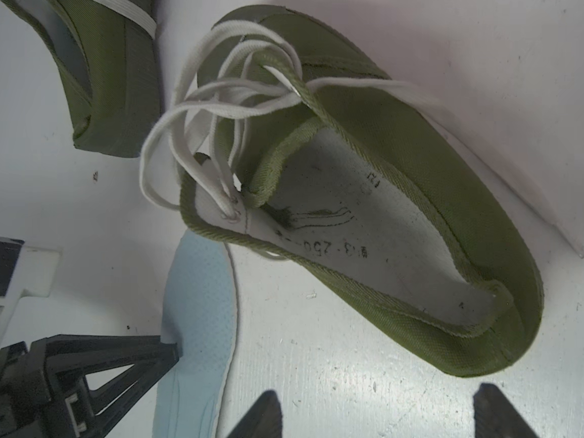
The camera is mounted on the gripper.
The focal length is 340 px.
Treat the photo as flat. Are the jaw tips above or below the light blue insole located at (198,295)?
below
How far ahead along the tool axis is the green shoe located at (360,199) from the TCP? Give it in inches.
4.9 inches
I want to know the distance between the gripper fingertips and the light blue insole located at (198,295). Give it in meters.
0.215 meters
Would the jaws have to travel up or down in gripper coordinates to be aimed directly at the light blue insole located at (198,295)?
down
